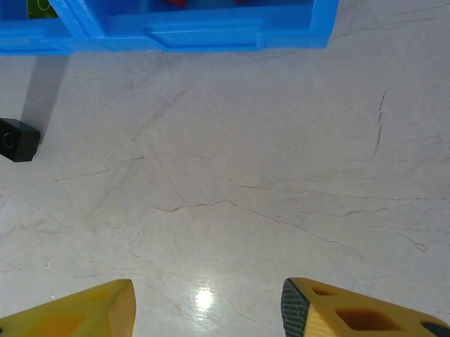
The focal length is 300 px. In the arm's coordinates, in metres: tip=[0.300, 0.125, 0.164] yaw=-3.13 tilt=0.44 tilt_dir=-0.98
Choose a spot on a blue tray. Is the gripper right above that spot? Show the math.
Blue tray: pixel (206, 26)
Where the gripper would land: (255, 209)
Error right in the image ≈ -0.024 m
Error up in the image ≈ 0.121 m
Image right, in the arm's axes = (cos(yaw), sin(yaw)) = (cos(-3.13), sin(-3.13)) = (-1.000, -0.012)
Image up, in the arm's axes = (-sin(yaw), cos(yaw)) = (0.012, -1.000)
Move = error right × image right + error up × image up = -0.024 × (-1.000, -0.012) + 0.121 × (0.012, -1.000) = (0.025, -0.121) m
New position = tip + move = (0.300, 0.125) + (0.025, -0.121) = (0.325, 0.004) m
Distance to move = √(0.025² + (-0.121)²) = 0.124 m
Lined up (within 0.02 m)? 0.124 ≥ 0.02, so no
